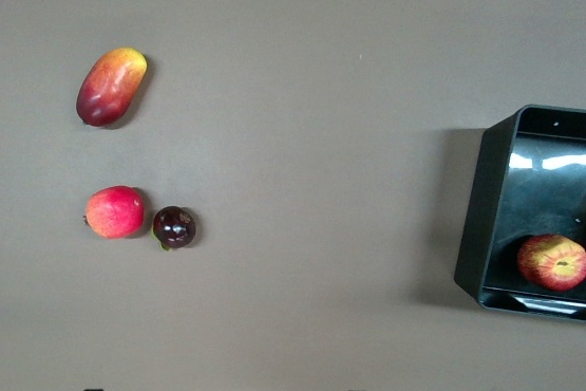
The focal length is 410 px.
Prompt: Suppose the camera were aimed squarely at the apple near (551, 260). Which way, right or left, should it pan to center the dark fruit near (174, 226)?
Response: left

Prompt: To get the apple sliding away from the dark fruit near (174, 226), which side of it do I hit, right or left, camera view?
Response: left

